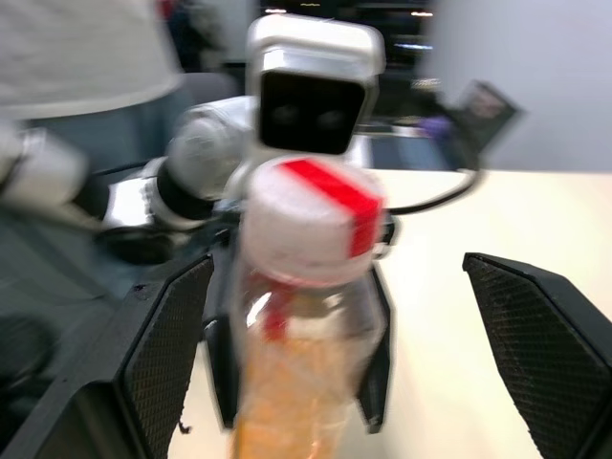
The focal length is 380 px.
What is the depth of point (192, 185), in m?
0.28
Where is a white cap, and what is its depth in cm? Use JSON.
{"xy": [313, 214], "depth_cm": 8.6}
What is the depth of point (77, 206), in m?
0.30
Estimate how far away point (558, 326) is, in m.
0.07
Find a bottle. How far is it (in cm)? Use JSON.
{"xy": [292, 262], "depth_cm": 9.2}
